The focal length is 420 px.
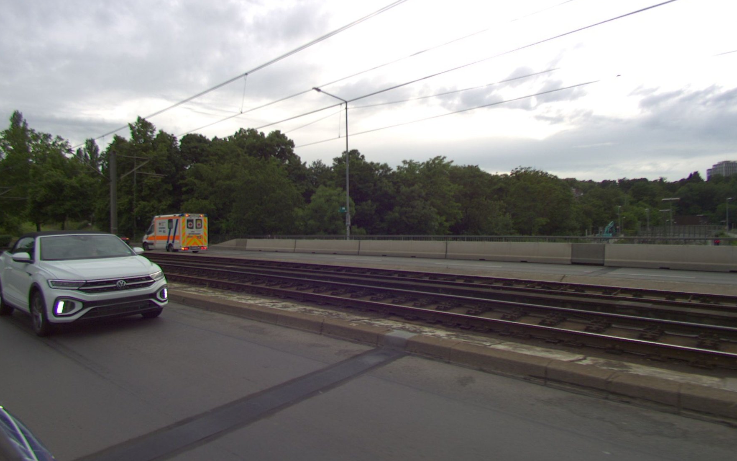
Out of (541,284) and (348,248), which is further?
(348,248)

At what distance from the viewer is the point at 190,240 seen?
26.5 m

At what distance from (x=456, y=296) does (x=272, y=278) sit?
5613mm

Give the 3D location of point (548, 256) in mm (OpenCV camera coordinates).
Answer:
(8009, 1144, 18912)

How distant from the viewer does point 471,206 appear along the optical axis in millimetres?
59173

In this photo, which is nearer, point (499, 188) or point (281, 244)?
point (281, 244)

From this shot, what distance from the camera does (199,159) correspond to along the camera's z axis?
175 ft

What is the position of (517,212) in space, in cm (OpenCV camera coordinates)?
(2640, -319, 7536)

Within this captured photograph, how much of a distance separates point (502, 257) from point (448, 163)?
35.3 meters

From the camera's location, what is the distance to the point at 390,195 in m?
43.6

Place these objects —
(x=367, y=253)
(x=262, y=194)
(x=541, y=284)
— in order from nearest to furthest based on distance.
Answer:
(x=541, y=284), (x=367, y=253), (x=262, y=194)

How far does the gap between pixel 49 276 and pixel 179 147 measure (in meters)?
54.6

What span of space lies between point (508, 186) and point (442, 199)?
1275 inches

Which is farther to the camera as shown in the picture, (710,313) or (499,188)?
(499,188)

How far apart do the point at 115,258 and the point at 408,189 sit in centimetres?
4608

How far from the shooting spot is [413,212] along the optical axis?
1709 inches

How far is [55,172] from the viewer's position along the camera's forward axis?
185 ft

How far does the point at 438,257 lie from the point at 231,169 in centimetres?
3364

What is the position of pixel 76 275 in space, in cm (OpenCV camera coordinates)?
(-491, 73, 682)

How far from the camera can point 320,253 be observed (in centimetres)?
2798

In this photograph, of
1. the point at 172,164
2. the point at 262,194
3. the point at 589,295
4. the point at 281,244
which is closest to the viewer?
the point at 589,295

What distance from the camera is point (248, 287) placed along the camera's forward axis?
10.5 metres

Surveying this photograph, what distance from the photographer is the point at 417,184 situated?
48.6 meters
